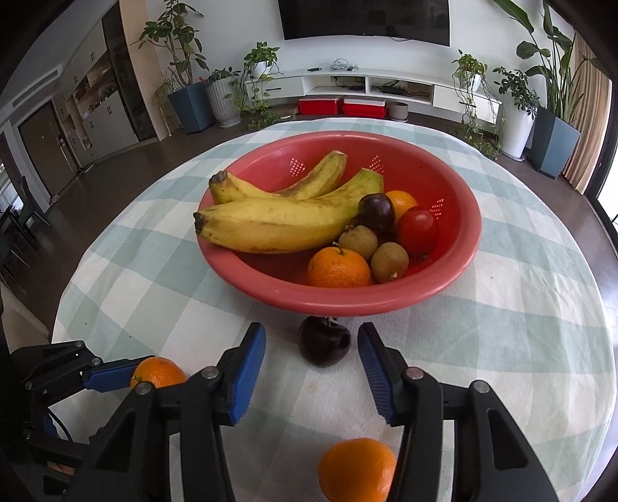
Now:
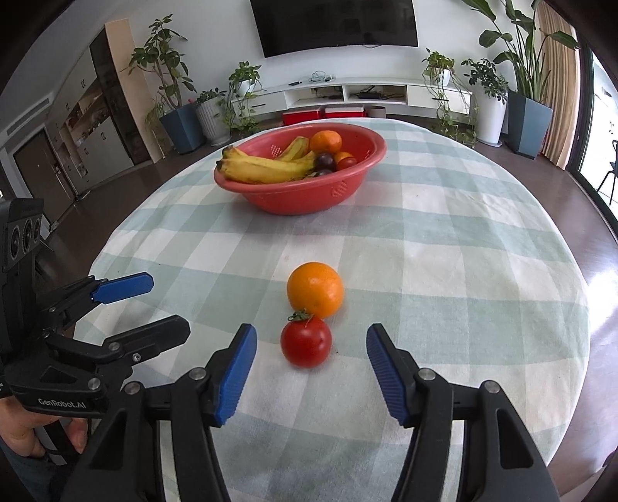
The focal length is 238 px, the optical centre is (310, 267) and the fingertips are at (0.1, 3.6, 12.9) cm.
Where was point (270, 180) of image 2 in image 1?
[289, 246]
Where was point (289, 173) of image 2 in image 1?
[321, 230]
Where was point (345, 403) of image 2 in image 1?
out of view
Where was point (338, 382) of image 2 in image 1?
out of view
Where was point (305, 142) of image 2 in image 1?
[342, 161]
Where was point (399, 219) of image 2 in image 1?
[473, 326]
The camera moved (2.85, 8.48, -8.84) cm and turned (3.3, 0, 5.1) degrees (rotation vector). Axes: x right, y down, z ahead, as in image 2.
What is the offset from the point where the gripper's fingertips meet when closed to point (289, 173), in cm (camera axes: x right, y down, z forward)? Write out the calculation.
Match in image 1: (321, 230)
Lens distortion: too large to triangulate
Depth: about 24.1 cm
Right of the camera: about -2.2 cm
Down from the camera: about -10.1 cm
From the fingertips = (right, down, depth) - fingertips = (-2.2, -10.1, 24.1) - (0.1, 3.6, 12.9) = (-2.3, -13.7, 11.2) cm
Between the fingers? no
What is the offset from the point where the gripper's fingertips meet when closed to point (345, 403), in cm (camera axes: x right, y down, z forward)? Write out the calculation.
Match in image 1: out of view, so can't triangulate
Depth: about 12.5 cm
Right of the camera: about 2.1 cm
Down from the camera: about 8.2 cm
From the fingertips = (right, down, depth) - fingertips = (2.1, 8.2, 12.5) - (0.1, 3.6, 12.9) = (2.0, 4.6, -0.4) cm
Between the fingers? no
